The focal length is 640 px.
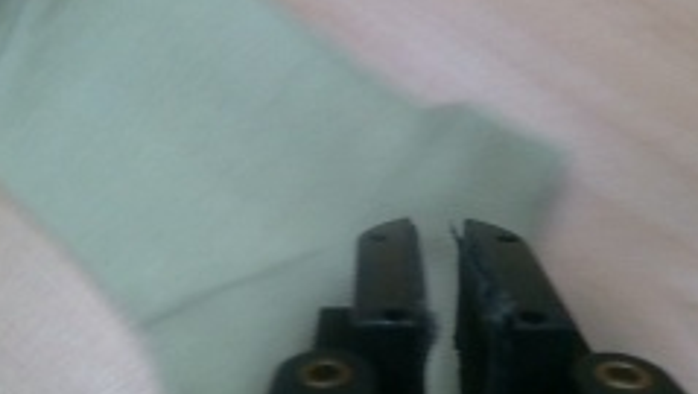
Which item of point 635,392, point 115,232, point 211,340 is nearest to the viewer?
point 635,392

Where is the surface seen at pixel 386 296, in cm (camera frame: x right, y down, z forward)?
(0.5, 1.2, 7.8)

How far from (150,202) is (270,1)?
2.35 inches

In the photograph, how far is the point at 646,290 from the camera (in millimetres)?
128

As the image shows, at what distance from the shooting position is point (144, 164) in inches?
5.92

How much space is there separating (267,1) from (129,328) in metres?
0.09

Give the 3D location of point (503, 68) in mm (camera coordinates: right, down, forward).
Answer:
(37, -30, 151)

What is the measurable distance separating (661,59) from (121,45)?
13.0 centimetres

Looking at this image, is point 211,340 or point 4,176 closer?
point 211,340

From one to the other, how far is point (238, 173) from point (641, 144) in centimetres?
9.1

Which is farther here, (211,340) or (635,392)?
(211,340)

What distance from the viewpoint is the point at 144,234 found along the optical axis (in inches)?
5.68

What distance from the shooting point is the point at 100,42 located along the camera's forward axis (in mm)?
162

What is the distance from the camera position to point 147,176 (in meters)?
0.15

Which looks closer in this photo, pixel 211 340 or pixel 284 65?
pixel 211 340

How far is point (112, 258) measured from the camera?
0.471 ft

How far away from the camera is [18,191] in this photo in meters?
0.15

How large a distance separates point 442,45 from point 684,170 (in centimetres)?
6.2

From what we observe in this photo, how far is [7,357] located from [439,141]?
0.11 m

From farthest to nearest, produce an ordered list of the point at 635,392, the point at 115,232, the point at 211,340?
the point at 115,232 > the point at 211,340 > the point at 635,392

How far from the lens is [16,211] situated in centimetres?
15.2

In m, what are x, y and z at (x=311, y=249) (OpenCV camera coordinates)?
(-0.008, 0.011, 0.131)

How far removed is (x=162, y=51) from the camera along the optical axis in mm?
160
